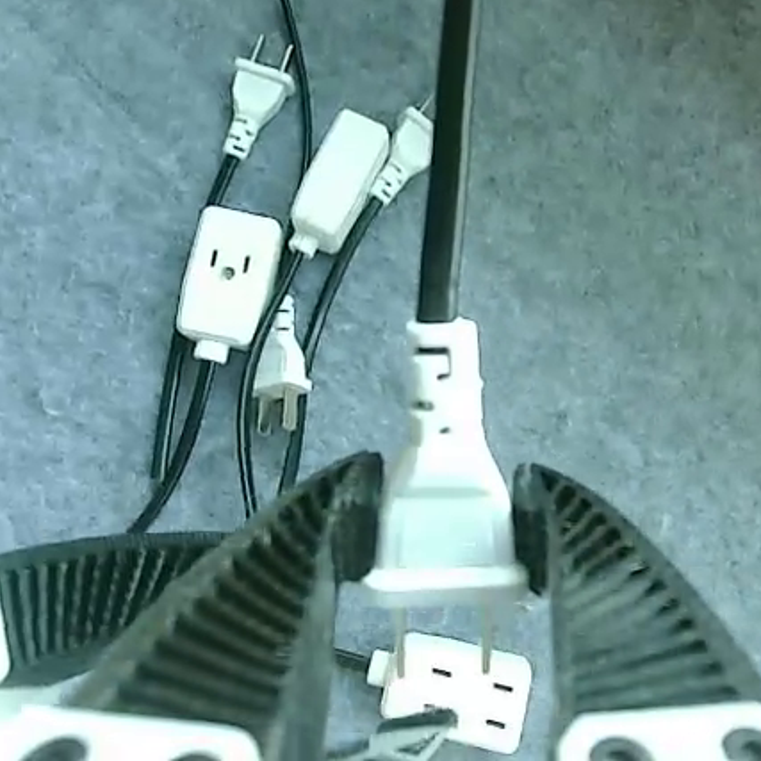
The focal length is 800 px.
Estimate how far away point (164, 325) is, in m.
0.315
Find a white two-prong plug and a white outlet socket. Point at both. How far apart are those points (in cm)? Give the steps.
White two-prong plug: at (442, 533), depth ≈ 12.2 cm
White outlet socket: at (451, 688), depth ≈ 27.8 cm
Difference in the image plane ≈ 9.2 cm
Depth difference = 27.8 − 12.2 = 15.6 cm
Distance = √(difference in the image plane² + depth difference²) = √(9.2² + 15.6²) = 18.1 cm
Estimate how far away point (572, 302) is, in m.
0.336
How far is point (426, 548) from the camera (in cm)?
12.2
